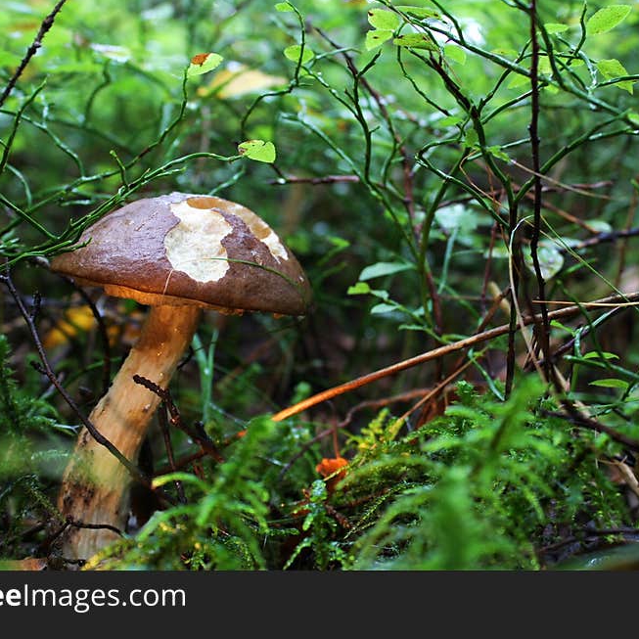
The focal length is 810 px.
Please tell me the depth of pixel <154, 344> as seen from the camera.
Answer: The distance from the camera to pixel <154, 344> is 25.3 centimetres.
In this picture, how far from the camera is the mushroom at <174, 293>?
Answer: The camera depth at the mushroom at <174, 293> is 21.7 centimetres.
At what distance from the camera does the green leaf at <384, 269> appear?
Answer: The depth of the green leaf at <384, 269> is 27.4 centimetres.
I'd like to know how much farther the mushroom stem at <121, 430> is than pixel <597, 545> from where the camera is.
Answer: Seen from the camera, the mushroom stem at <121, 430> lies further off than pixel <597, 545> by about 3.7 centimetres.
